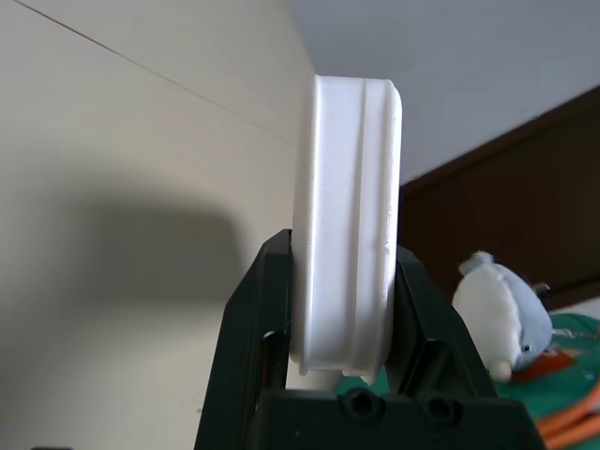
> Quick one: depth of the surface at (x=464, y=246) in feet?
8.7 ft
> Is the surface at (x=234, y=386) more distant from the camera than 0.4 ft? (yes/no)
no
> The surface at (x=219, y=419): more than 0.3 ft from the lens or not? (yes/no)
no
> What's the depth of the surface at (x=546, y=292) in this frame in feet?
7.9 ft
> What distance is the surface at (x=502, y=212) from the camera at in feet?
8.3 ft
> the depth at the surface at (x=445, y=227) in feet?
8.9 ft
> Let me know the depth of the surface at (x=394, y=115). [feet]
0.3 ft
